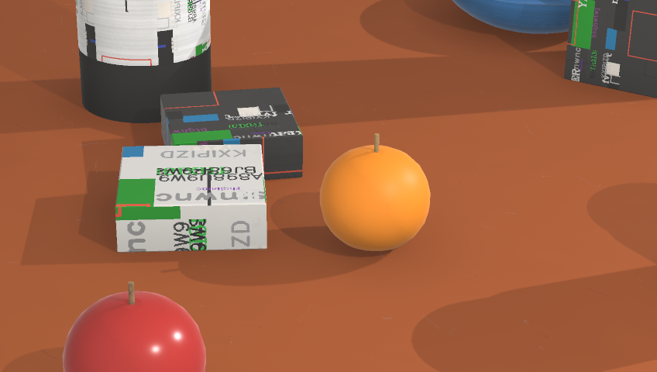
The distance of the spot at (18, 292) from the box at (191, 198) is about 105 millimeters.
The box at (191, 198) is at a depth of 766 millimeters.
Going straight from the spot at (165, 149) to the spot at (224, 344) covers 174 millimeters.
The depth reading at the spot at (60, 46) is 1060 millimeters.
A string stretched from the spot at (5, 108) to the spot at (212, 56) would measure 168 millimeters.
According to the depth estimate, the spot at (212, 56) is 1046 millimeters from the camera.
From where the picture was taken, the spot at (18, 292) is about 729 millimeters away.
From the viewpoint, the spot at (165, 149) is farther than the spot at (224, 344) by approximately 137 millimeters.
